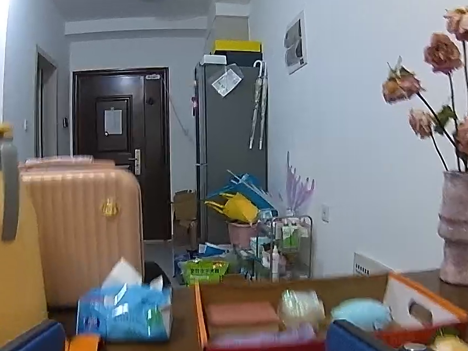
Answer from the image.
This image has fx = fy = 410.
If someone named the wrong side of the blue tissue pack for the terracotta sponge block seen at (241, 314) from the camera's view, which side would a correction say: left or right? right
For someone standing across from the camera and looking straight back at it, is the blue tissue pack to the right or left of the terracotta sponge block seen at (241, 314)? right
